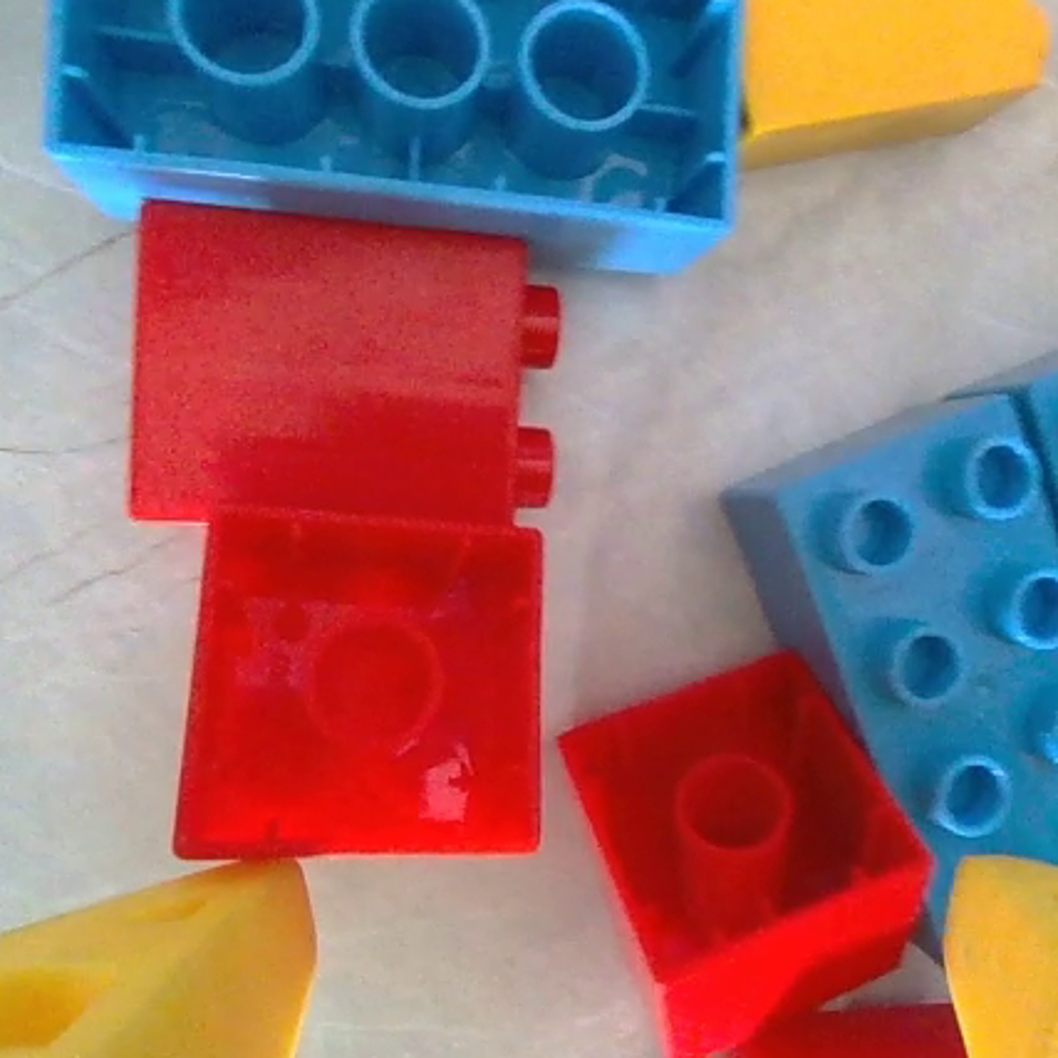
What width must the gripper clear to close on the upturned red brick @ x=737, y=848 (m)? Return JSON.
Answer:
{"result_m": 0.032}
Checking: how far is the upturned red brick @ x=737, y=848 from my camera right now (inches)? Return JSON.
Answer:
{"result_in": 4.3}
